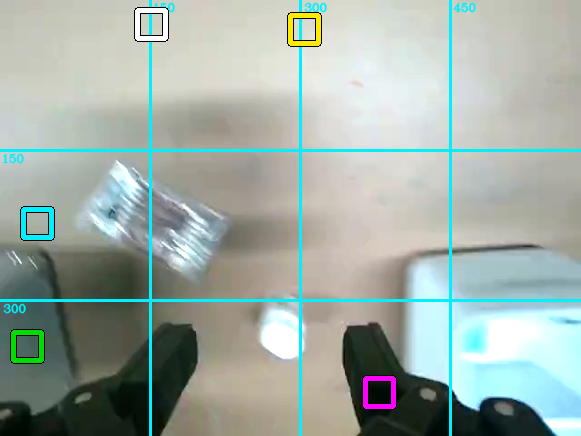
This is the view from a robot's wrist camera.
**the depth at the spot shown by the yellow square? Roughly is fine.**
282 millimeters

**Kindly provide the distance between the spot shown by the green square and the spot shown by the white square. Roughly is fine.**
310 millimeters

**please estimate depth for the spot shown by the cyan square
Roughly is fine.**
329 millimeters

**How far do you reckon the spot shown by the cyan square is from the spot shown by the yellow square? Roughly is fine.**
300 millimeters

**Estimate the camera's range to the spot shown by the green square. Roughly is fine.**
325 millimeters

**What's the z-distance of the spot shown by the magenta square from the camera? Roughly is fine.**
100 millimeters

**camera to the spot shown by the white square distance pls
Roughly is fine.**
279 millimeters

